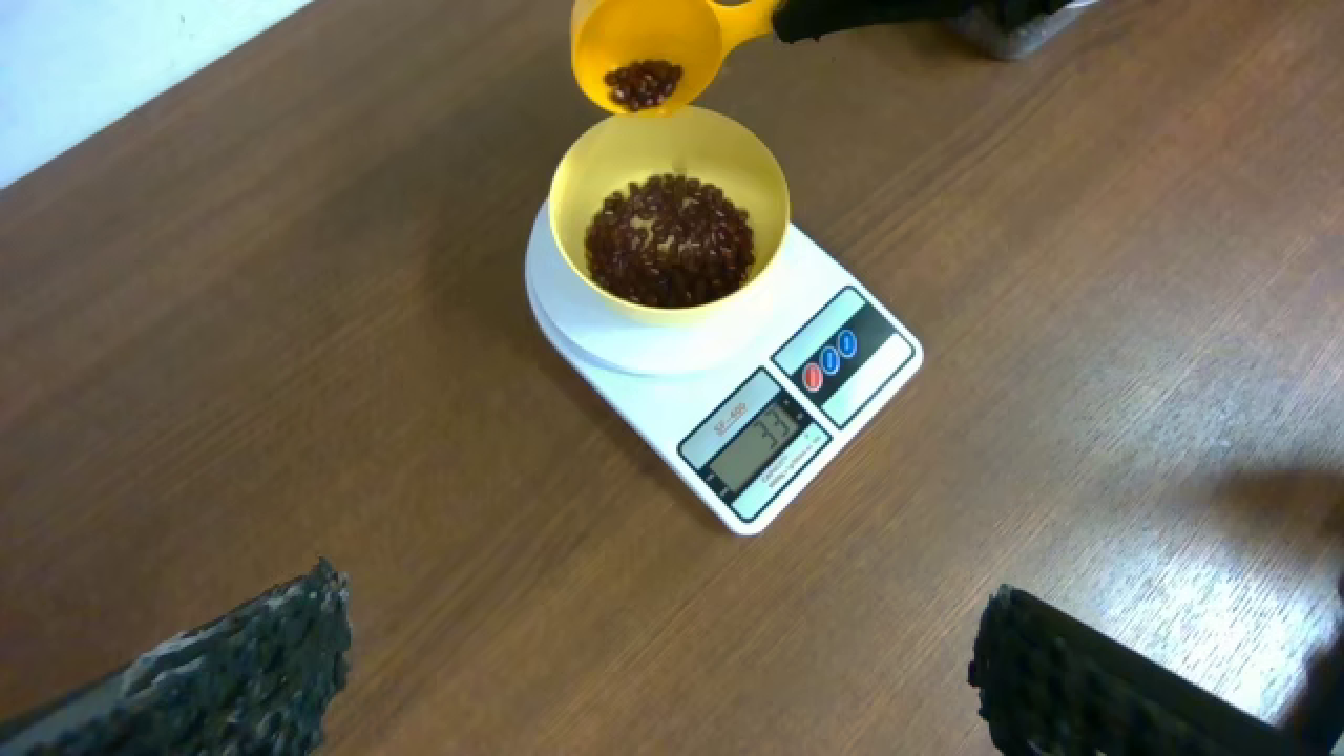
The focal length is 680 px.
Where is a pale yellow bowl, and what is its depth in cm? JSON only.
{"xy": [694, 143], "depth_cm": 37.6}
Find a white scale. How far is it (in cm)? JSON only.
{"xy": [748, 400], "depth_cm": 37.3}
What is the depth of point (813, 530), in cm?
37.1
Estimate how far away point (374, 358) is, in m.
0.402
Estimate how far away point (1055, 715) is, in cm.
8.1
